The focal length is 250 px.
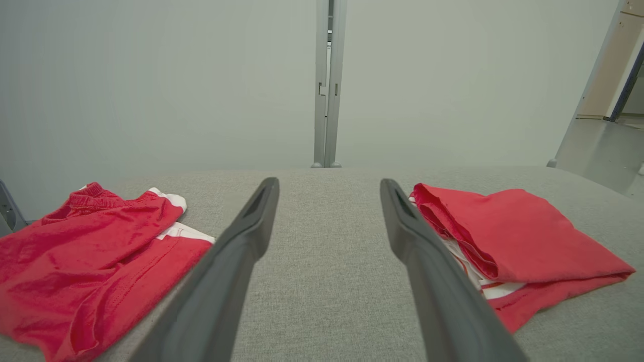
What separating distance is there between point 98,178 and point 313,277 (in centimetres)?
87.3

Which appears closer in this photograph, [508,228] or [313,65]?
[508,228]

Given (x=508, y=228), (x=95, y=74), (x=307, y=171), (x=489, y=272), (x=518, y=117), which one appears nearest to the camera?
(x=489, y=272)

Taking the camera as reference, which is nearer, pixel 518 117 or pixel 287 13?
pixel 287 13

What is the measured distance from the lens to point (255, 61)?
685 mm

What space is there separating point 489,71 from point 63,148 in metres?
1.361

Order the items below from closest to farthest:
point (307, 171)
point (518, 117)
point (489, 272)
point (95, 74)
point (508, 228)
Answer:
point (489, 272)
point (508, 228)
point (307, 171)
point (95, 74)
point (518, 117)

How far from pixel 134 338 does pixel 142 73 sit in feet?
2.298

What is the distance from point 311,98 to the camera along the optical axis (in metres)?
0.752

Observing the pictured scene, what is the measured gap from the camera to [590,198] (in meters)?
0.438

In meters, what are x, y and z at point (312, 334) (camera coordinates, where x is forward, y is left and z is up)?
(0.210, 0.008, -0.141)

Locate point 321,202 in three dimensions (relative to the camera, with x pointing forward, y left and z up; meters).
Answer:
(0.381, 0.001, -0.047)

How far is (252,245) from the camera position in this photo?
3.05 inches

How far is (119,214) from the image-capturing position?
28.9 cm

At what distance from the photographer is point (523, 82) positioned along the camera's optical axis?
817 millimetres

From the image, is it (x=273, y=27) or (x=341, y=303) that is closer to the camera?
(x=341, y=303)

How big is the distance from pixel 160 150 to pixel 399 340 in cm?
81.8

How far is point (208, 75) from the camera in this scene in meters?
0.682

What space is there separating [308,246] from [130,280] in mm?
182

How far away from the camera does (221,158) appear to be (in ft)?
2.603

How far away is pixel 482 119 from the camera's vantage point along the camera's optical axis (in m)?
0.859

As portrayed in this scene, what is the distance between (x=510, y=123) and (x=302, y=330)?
1025 mm

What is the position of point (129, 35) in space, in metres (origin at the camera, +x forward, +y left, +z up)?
(0.611, 0.500, 0.357)
